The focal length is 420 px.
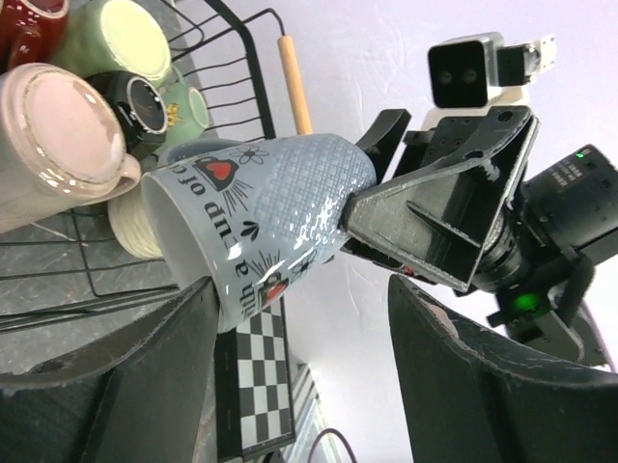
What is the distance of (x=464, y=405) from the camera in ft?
0.247

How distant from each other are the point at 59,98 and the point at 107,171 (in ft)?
0.162

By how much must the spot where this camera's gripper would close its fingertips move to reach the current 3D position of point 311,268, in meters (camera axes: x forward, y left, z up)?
(0.023, -0.004, 0.004)

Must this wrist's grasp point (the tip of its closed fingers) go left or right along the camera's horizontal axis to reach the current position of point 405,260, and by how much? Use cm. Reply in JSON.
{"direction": "right", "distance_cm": 4.7}

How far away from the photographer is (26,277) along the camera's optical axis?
338 millimetres

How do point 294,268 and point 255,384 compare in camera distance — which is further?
point 255,384

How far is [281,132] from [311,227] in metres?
0.585

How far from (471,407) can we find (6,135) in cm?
24.9

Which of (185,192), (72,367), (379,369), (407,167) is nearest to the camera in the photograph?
(72,367)

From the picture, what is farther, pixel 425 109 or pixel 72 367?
pixel 425 109

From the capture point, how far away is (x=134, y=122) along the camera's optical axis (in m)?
0.315

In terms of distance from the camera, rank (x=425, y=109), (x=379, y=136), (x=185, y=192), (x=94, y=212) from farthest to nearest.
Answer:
(x=425, y=109) → (x=94, y=212) → (x=379, y=136) → (x=185, y=192)

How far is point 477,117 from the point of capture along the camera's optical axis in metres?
0.245

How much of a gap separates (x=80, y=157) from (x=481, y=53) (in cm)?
25.0

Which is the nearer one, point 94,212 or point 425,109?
point 94,212

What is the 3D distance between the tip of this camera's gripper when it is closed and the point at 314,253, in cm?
2.1

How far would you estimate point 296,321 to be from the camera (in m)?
0.817

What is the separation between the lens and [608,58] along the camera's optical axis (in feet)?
1.875

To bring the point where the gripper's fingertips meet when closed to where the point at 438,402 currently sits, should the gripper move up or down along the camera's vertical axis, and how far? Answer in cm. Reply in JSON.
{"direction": "down", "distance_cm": 1.8}

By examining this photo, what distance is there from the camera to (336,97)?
2.249 feet

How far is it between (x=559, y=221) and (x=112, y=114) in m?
0.308

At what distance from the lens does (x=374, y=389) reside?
81.3 cm

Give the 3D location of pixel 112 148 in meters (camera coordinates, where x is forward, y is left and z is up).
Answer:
(0.276, 0.131, 0.056)

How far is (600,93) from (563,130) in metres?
0.065

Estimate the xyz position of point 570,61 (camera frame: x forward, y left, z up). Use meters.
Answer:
(0.584, -0.368, 0.240)

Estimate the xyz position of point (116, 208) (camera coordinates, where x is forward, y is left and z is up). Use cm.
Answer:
(39.8, 18.5, 2.2)

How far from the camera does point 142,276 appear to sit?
1.537 feet
